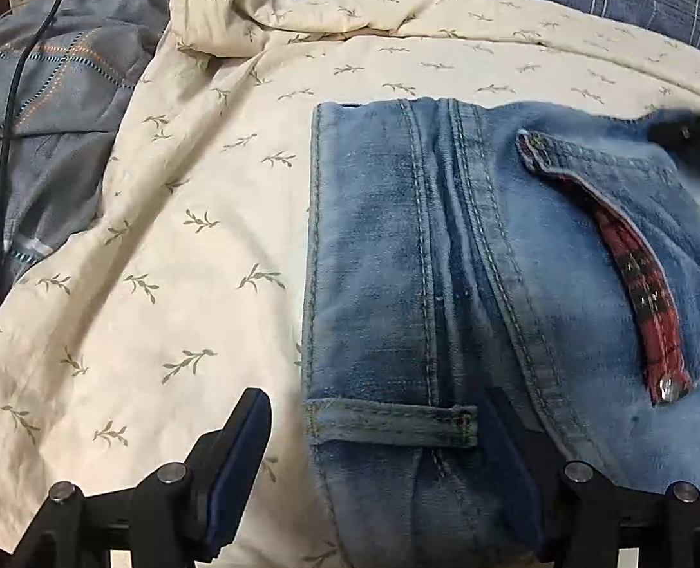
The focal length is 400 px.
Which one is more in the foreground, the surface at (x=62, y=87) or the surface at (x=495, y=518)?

Pretty sure it's the surface at (x=495, y=518).

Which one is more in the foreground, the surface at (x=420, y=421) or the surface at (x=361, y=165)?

Pretty sure it's the surface at (x=420, y=421).

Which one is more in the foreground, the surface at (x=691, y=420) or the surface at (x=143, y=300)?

Pretty sure it's the surface at (x=691, y=420).

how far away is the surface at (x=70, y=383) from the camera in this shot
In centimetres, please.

Maybe 16.0 cm.

